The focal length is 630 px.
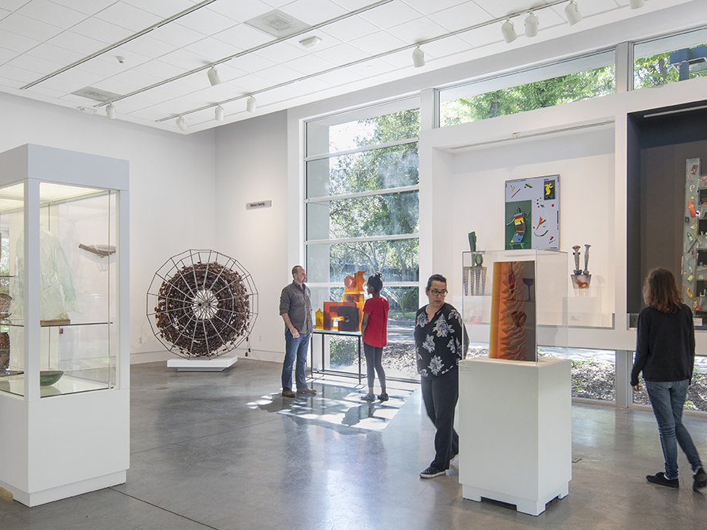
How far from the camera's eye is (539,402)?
12.6 feet

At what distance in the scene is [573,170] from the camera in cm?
763

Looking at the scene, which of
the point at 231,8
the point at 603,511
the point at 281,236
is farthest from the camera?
the point at 281,236

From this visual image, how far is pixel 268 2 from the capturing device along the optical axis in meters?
6.40

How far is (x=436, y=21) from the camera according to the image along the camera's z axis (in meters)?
6.88

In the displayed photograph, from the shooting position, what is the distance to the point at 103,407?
4.53 meters

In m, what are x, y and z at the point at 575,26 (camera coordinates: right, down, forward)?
(2.45, -2.63, 6.90)

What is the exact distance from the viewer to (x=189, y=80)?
893 cm

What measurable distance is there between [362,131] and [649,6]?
4.99 m

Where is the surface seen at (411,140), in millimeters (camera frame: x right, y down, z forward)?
(897, -1889, 9628)

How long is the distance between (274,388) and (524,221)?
4048mm

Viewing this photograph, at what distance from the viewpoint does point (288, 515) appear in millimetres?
3966

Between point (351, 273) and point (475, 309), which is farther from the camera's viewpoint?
point (351, 273)

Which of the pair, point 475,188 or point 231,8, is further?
point 475,188

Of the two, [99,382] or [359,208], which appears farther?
[359,208]

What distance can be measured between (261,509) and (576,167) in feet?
18.2

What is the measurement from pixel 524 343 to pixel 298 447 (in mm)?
2485

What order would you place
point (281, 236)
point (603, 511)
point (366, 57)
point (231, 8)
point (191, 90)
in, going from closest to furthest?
point (603, 511) < point (231, 8) < point (366, 57) < point (191, 90) < point (281, 236)

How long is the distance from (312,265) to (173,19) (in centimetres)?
523

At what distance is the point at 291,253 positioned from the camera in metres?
11.2

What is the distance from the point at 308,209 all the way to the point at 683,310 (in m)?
7.76

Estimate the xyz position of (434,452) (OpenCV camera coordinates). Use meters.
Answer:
(0.68, 1.58, 5.31)

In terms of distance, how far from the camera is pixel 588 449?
5.39 metres
